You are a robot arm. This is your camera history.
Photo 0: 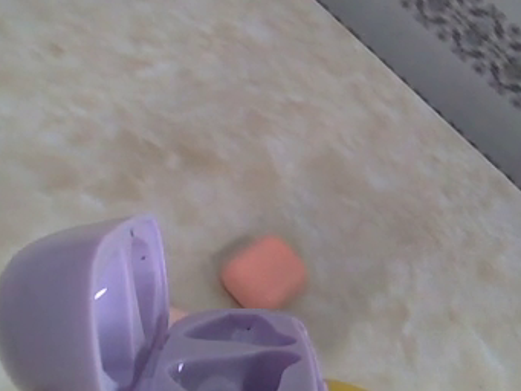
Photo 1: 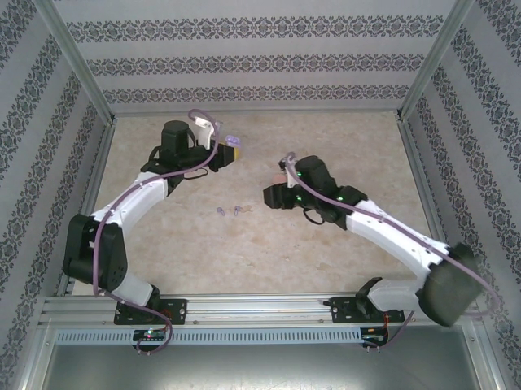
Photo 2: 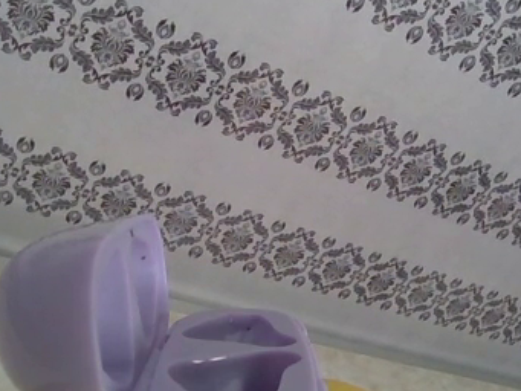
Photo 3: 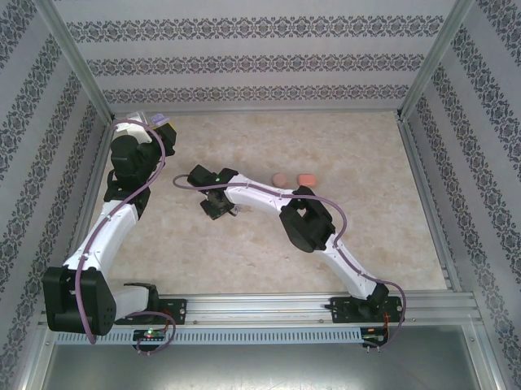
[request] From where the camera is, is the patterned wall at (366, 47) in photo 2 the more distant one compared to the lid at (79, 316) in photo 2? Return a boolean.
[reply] true
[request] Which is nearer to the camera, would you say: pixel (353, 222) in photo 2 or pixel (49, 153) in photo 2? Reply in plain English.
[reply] It's pixel (49, 153) in photo 2.
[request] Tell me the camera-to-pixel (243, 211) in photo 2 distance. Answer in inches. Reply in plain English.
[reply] Depth: 21.8 in.
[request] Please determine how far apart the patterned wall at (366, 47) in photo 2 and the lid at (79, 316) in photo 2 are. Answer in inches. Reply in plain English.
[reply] About 17.6 in, straight-line.
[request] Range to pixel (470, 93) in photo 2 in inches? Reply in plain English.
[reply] I'd estimate 20.7 in.
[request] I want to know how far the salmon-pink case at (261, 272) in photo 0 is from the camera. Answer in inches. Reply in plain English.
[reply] 15.7 in.
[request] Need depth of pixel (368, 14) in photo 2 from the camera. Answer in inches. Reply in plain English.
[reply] Roughly 18.1 in.
